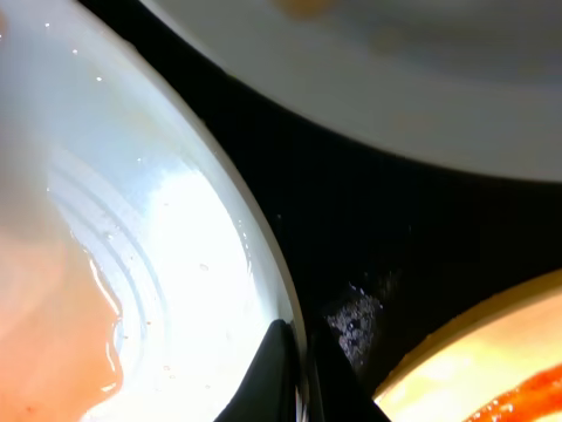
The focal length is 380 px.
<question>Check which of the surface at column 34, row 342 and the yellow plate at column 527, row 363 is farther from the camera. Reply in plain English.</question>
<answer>The surface at column 34, row 342, I'd say.</answer>
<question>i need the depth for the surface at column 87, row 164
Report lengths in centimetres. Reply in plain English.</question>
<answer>That's 8.9 cm.</answer>
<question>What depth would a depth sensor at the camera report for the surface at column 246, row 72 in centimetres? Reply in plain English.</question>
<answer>Close to 7.4 cm.</answer>
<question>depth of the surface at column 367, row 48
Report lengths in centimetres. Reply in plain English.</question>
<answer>7.3 cm from the camera.</answer>
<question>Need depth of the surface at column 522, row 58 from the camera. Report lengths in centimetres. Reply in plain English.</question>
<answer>7.1 cm.</answer>
